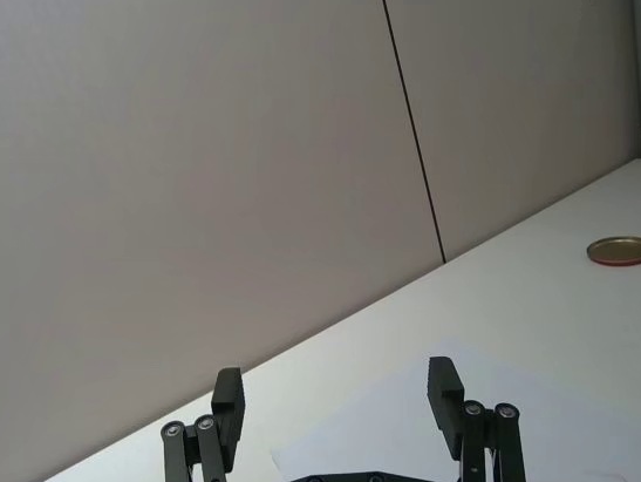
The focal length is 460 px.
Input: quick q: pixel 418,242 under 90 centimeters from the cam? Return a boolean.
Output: True
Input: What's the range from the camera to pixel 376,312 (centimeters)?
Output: 54.2 centimeters.
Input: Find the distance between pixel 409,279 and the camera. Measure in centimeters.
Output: 59.6 centimeters.
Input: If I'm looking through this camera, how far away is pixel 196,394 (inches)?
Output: 18.7 inches.
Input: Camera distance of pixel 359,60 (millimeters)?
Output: 512 millimeters.
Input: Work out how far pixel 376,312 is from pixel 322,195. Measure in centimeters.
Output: 15.0 centimeters.
